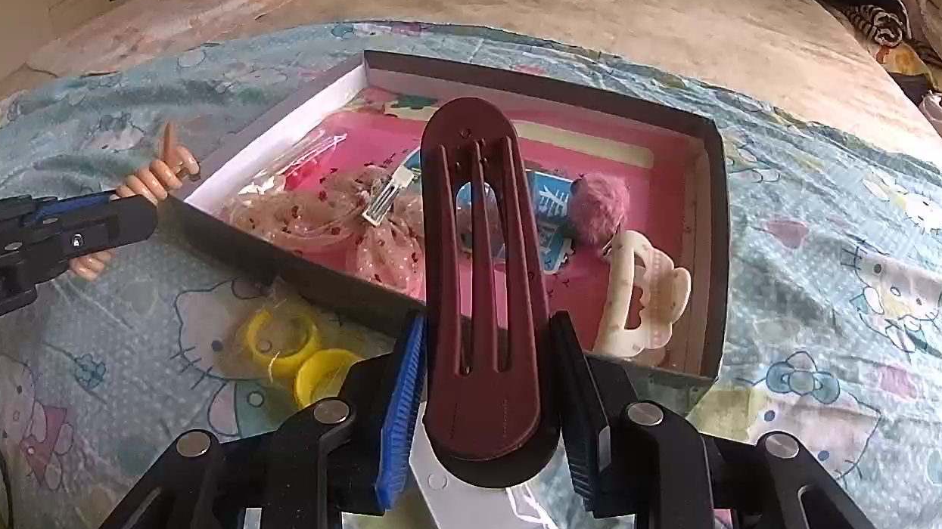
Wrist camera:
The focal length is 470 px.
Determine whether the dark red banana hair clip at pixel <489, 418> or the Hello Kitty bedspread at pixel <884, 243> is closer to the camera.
dark red banana hair clip
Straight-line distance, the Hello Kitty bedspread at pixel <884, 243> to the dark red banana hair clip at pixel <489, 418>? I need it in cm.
35.5
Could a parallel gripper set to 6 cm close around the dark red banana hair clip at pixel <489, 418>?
yes
